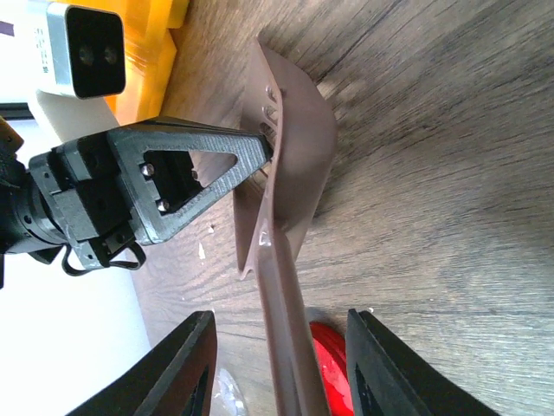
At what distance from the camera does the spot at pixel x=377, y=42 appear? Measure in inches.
4.7 in
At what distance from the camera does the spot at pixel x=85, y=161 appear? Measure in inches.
6.3 in
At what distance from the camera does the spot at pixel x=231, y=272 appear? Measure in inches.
10.7 in
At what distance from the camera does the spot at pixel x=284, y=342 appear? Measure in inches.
3.1 in
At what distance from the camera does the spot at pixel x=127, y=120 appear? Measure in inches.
11.5 in
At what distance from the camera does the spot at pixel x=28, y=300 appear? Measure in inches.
27.0 in
